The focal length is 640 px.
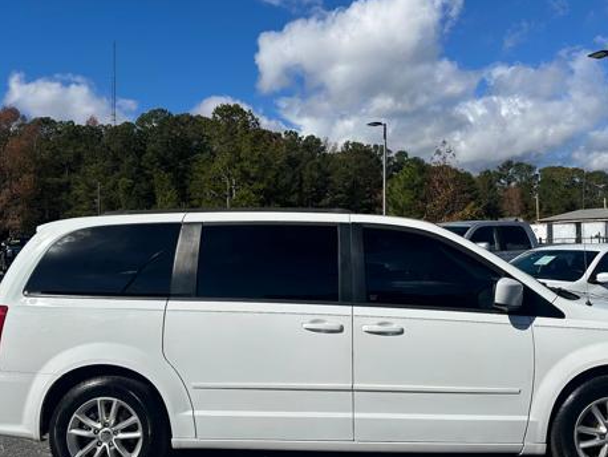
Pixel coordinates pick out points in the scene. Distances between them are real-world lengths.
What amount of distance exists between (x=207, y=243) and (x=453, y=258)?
1.70 meters

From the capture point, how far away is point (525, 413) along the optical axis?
4.09 m

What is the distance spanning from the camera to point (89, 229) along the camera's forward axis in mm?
4627

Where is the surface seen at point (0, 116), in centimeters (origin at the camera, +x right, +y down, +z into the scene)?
(-3306, -1229, 7120)

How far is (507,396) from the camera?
13.4ft

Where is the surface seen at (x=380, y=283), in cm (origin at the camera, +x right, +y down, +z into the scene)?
(51, 37, 427)

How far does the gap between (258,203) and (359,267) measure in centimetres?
4706

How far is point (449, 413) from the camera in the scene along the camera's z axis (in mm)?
4089

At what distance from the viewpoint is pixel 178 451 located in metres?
5.10

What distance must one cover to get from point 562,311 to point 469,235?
941 centimetres

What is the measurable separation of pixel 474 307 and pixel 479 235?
32.4 feet

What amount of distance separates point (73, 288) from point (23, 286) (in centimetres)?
35

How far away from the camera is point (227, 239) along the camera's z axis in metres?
4.46

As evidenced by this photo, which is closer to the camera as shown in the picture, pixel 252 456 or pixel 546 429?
pixel 546 429

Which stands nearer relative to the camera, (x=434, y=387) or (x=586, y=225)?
(x=434, y=387)

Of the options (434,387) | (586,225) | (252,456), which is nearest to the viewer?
(434,387)

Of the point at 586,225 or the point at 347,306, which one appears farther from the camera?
the point at 586,225

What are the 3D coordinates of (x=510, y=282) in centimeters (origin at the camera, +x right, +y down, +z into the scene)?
(133, 35, 404)

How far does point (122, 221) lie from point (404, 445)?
8.14 ft

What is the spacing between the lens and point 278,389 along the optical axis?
13.7 feet

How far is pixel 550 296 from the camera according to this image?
4.25 m

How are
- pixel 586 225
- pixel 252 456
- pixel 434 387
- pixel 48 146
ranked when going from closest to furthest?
1. pixel 434 387
2. pixel 252 456
3. pixel 586 225
4. pixel 48 146

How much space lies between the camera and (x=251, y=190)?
51550 millimetres
